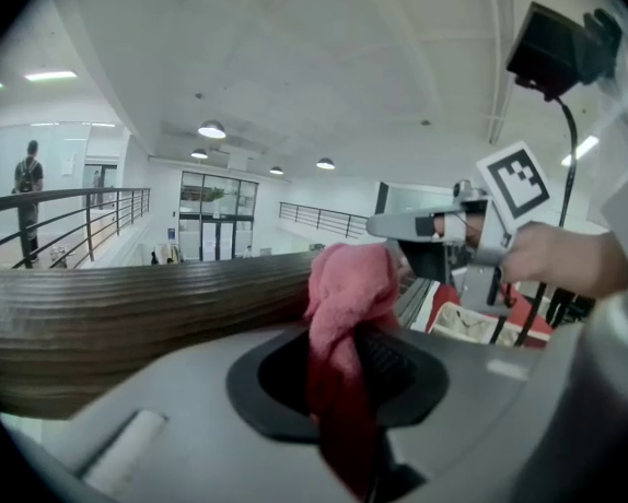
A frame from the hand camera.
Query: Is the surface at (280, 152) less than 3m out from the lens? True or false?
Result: false
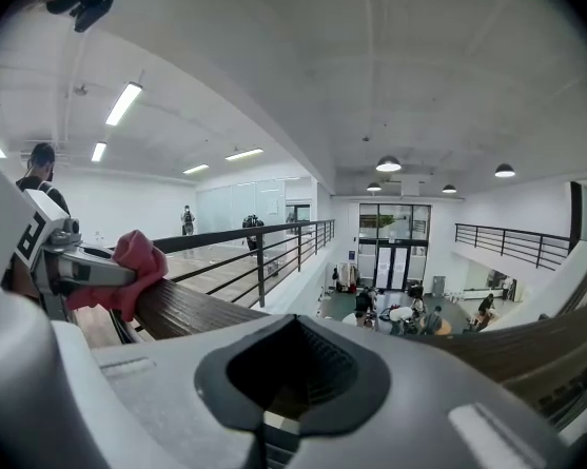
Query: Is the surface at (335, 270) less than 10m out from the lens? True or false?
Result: true
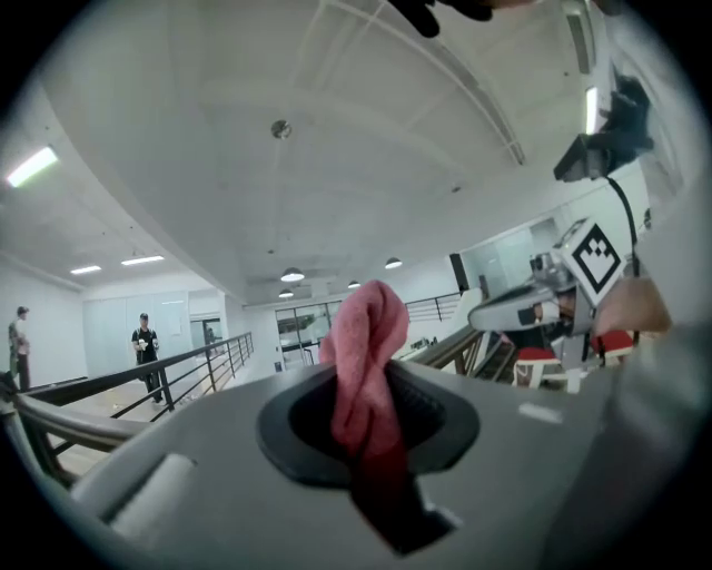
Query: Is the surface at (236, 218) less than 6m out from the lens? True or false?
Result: true
